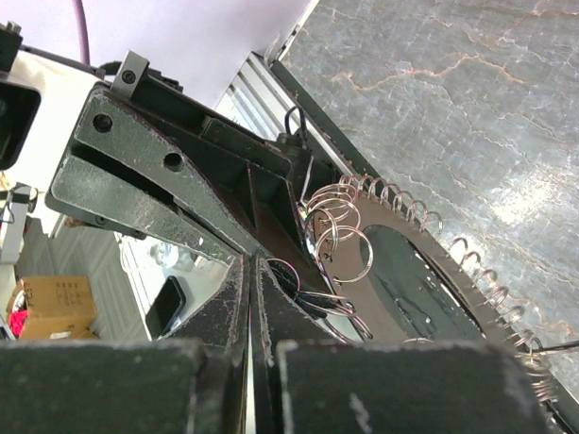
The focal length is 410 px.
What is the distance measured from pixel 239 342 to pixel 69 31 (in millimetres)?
660

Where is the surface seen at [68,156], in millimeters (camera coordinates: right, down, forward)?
(-90, -25, 159)

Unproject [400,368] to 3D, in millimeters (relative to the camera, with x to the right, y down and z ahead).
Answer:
(9, 12, 34)

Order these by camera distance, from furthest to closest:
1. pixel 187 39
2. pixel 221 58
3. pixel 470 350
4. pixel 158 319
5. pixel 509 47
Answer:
pixel 158 319, pixel 221 58, pixel 187 39, pixel 509 47, pixel 470 350

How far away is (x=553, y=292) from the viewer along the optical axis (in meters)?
0.423

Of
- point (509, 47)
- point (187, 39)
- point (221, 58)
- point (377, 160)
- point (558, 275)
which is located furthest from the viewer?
point (221, 58)

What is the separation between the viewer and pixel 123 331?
2531 millimetres

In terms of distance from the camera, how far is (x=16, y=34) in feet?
0.506

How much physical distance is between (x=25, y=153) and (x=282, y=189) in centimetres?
12.0

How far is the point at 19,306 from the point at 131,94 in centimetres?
316.4

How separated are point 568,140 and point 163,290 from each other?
0.722 meters

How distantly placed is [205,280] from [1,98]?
0.649 m

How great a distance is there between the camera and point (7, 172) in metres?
0.174

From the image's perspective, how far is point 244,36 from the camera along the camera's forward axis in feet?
2.411

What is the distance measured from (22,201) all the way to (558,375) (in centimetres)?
79.7

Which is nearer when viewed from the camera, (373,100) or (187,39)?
(373,100)

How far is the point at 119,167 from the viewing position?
168 millimetres

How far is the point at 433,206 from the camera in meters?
0.511

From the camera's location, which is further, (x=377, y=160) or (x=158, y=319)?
(x=158, y=319)

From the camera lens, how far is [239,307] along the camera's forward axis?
9.7 cm

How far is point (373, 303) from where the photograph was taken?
54.4 centimetres

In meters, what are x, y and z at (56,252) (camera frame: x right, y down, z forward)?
(-2.108, 0.319, 3.492)

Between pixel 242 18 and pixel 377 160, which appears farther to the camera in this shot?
pixel 242 18
